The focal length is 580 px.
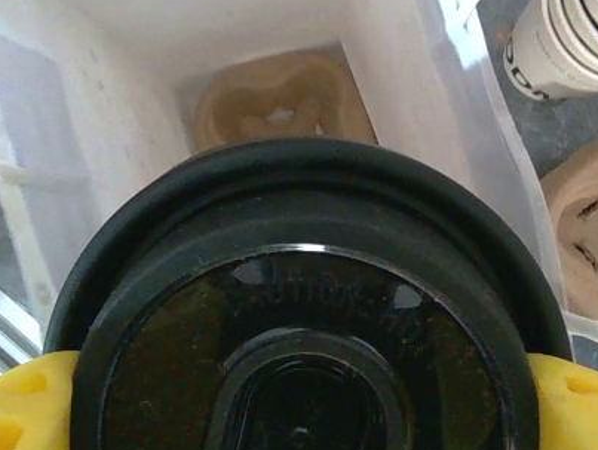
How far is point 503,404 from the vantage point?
82mm

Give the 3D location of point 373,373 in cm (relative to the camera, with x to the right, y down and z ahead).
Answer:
(1.1, 2.1, 8.4)

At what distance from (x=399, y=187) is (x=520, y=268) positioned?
2.4cm

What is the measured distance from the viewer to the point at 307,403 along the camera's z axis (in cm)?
8.9

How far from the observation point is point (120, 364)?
8.3 cm

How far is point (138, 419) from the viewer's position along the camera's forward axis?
0.085 metres

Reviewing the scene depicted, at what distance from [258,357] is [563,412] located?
0.041 m

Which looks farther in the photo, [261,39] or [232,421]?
[261,39]

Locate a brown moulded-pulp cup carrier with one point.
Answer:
[279,104]

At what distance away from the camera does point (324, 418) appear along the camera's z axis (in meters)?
0.089

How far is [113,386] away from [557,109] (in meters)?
0.385

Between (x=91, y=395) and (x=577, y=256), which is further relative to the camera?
(x=577, y=256)

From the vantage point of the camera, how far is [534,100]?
39.2 centimetres

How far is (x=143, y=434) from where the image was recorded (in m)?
0.086

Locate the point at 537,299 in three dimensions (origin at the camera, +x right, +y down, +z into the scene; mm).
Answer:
(40, 12, 97)

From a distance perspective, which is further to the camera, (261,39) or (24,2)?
(261,39)

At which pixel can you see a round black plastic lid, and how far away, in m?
[303, 369], 0.087 m

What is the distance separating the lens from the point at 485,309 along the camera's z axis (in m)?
0.080

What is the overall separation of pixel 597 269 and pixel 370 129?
0.165 m
